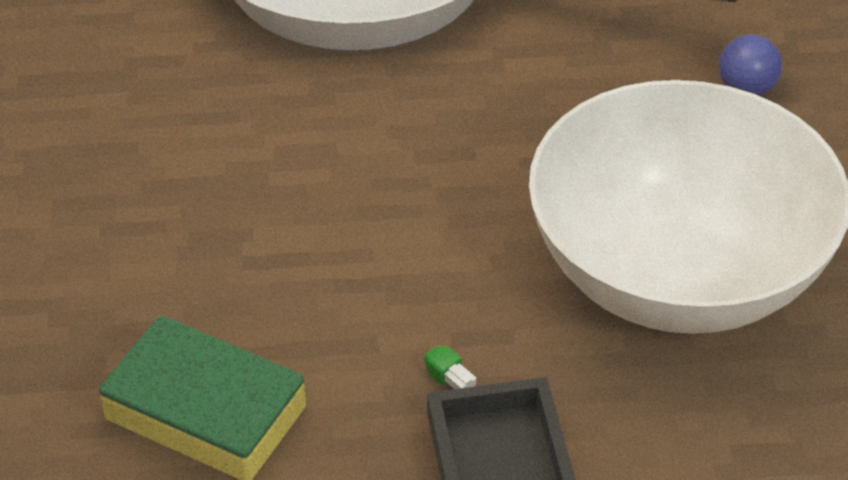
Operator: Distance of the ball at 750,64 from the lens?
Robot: 126.9 centimeters
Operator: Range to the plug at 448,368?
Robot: 111.7 centimeters
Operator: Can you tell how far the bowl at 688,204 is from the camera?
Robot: 121.7 centimeters
